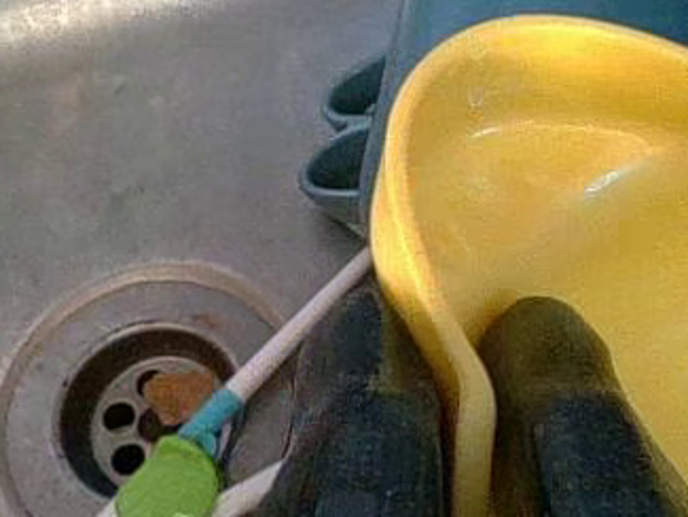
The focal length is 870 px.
**Question:** How far from the camera would you say pixel (x=5, y=248) is?
1) 264 millimetres 2) 149 millimetres 3) 466 millimetres 4) 824 millimetres
**Answer:** 1)

**Question:** I'd like the distance from the camera to pixel (x=166, y=41).
1) 127 millimetres 2) 27 millimetres 3) 58 millimetres 4) 277 millimetres
**Answer:** 4)

**Question:** Estimate how far from the lens pixel (x=259, y=1) is.
1) 131 millimetres 2) 90 millimetres 3) 190 millimetres 4) 276 millimetres
**Answer:** 4)

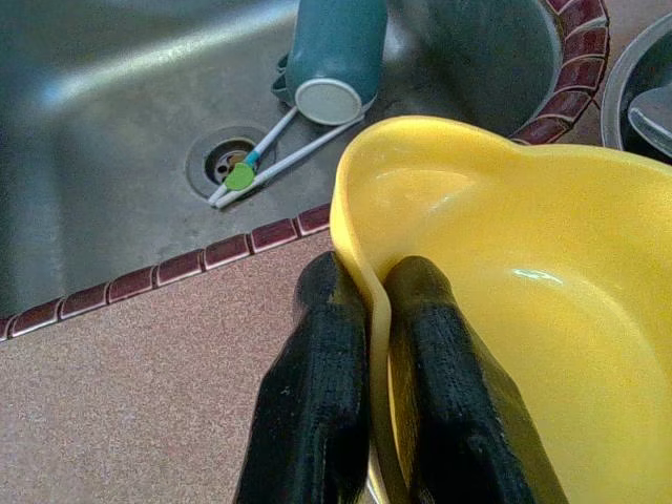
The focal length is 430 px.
**Question:** How far from the camera would you say pixel (x=216, y=369) is?
1) 219 millimetres 2) 67 millimetres 3) 100 millimetres 4) 148 millimetres
**Answer:** 4)

**Question:** I'd like the distance from the camera to pixel (x=261, y=125).
1) 391 millimetres 2) 820 millimetres
**Answer:** 1)

**Question:** Estimate how far from the lens pixel (x=616, y=36) is.
1) 184 millimetres 2) 282 millimetres 3) 120 millimetres 4) 431 millimetres
**Answer:** 1)

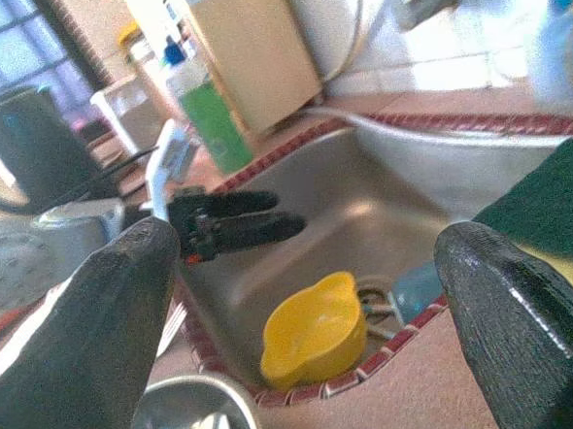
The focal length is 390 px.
**Question:** How far from the camera would you say pixel (x=252, y=185) is?
1) 295 millimetres 2) 573 millimetres
**Answer:** 2)

**Question:** I'd like the distance from the camera to pixel (x=219, y=178).
1) 987 millimetres 2) 602 millimetres
**Answer:** 2)

**Question:** Estimate how far from the lens pixel (x=553, y=271) is.
1) 28 millimetres 2) 44 millimetres 3) 70 millimetres 4) 18 millimetres
**Answer:** 3)

